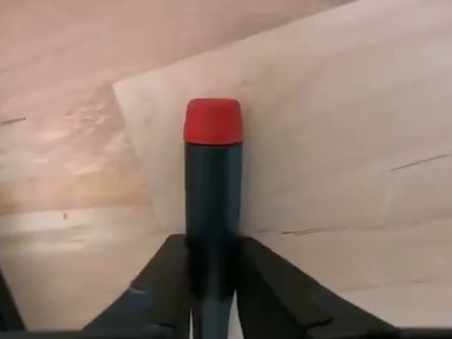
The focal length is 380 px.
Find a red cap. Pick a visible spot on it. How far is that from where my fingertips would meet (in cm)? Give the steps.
Where the fingertips would meet: at (215, 256), depth ≈ 11.0 cm
Red cap: at (215, 118), depth ≈ 8.5 cm
Forward = object depth - fingertip depth = 8.5 - 11.0 = -2.5 cm
Right of the fingertips ≈ -0.2 cm
Down from the fingertips ≈ -3.5 cm
Total distance = sqrt(forward^2 + right^2 + down^2) = sqrt((-2.5)^2 + (-0.2)^2 + (-3.5)^2) = 4.3 cm
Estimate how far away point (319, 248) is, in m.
0.095
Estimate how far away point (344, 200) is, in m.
0.090
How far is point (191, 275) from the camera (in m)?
0.097
